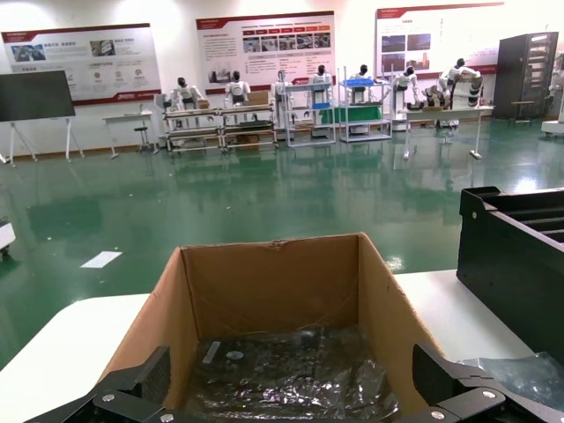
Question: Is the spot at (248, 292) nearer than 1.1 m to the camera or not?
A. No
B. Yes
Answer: B

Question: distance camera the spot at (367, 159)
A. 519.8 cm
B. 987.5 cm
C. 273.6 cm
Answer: A

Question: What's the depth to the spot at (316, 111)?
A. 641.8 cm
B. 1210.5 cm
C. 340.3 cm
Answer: A

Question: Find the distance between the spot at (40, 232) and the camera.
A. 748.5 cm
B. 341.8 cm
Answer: B

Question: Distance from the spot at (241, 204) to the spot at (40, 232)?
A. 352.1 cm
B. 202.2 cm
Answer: B

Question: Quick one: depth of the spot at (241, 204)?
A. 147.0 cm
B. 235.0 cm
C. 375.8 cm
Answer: C

